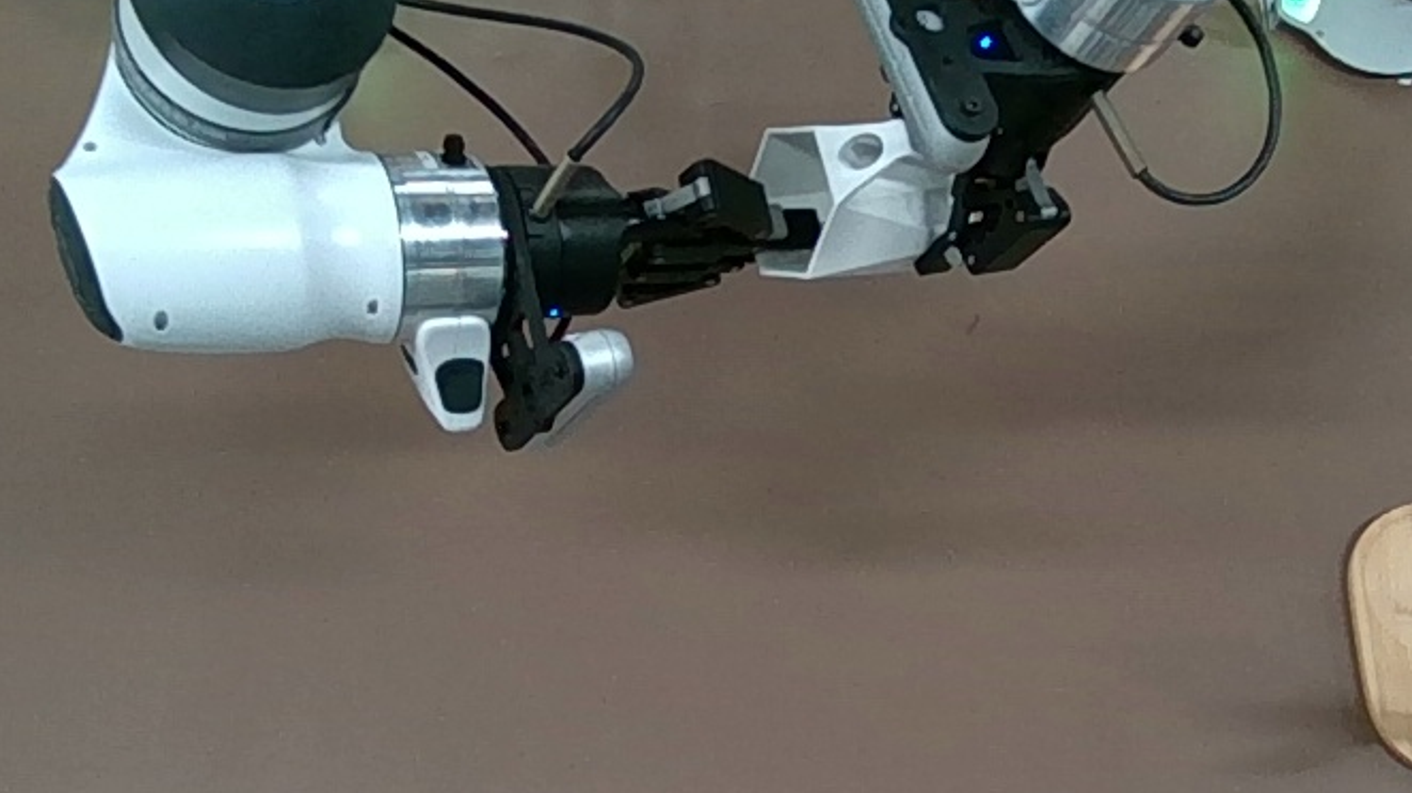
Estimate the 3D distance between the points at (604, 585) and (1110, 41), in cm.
66.3
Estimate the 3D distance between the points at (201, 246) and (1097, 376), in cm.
78.9
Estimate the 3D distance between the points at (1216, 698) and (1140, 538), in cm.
14.1
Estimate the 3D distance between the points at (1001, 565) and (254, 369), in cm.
65.8
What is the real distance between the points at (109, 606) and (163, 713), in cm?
10.5
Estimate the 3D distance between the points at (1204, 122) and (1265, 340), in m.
0.222
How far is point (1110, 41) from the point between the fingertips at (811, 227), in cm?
21.8
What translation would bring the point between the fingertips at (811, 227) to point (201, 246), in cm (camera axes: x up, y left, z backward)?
-4.7, 25.2, 19.4
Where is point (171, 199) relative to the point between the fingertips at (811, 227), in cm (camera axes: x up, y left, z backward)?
-2.8, 26.2, 19.8
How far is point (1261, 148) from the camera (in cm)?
126.2
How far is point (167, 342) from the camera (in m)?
0.589
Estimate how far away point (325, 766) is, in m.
1.081
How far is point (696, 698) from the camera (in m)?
1.093
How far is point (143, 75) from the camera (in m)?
0.565
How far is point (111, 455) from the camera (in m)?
1.179
